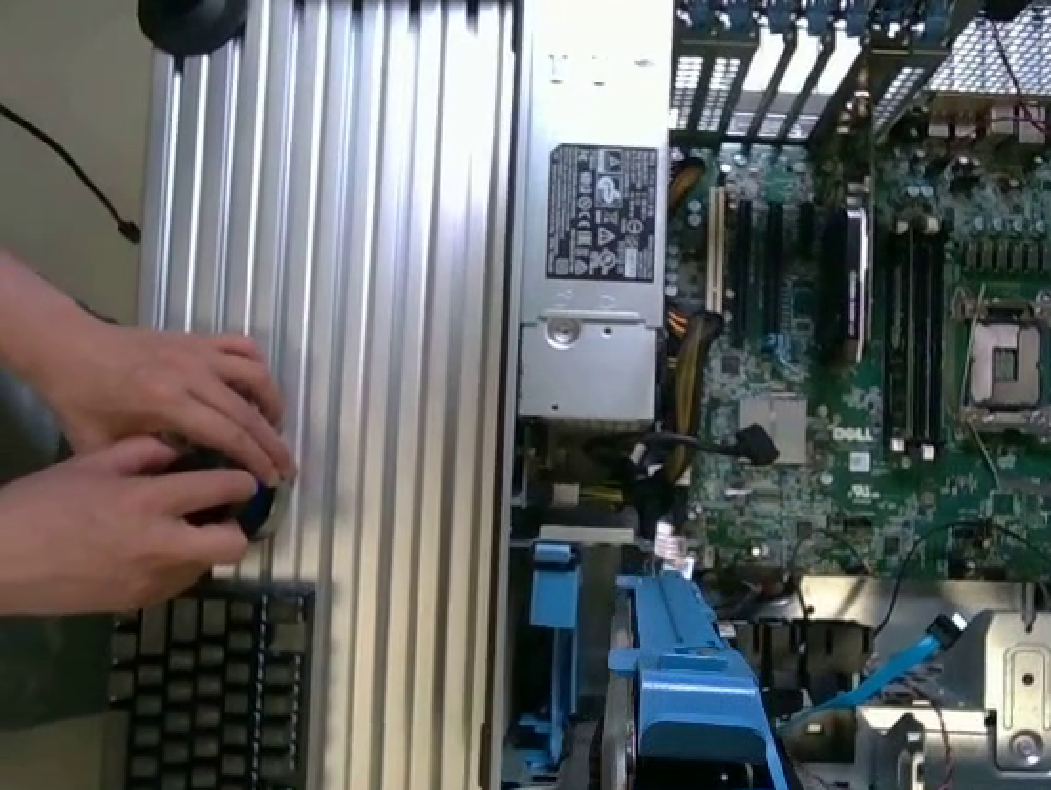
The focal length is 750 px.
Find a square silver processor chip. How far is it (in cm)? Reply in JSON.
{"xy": [780, 414], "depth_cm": 49.1}
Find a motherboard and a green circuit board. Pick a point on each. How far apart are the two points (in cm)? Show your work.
Motherboard: pixel (944, 398), depth ~ 49.8 cm
Green circuit board: pixel (843, 500), depth ~ 49.8 cm
Gap in the image plane ~ 9.6 cm
Depth gap = 49.8 - 49.8 = 0.0 cm
Straight-line distance = sqrt(gap in the image plane**2 + depth gap**2) = sqrt(9.6**2 + 0.0**2) = 9.6 cm
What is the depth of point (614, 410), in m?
0.350
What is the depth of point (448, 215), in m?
0.526
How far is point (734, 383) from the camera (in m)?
0.500
